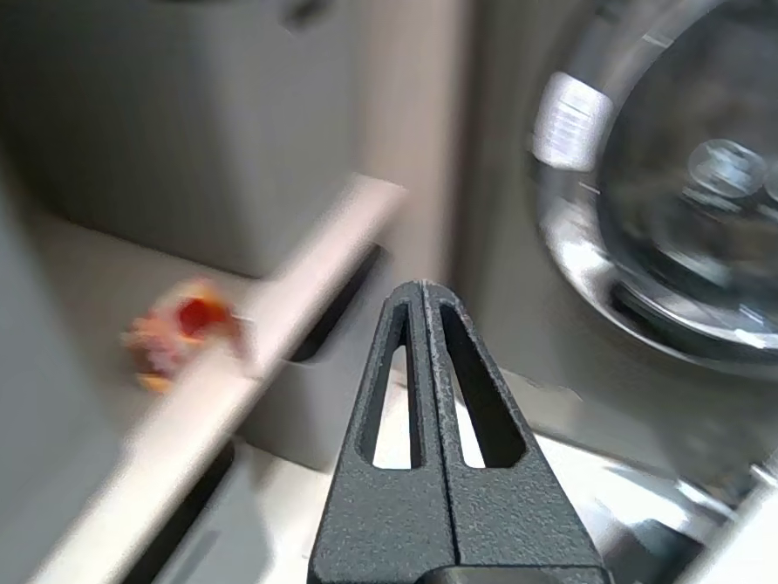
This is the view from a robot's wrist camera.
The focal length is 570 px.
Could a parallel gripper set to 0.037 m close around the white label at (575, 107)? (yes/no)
No.

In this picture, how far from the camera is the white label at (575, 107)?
0.604 m.

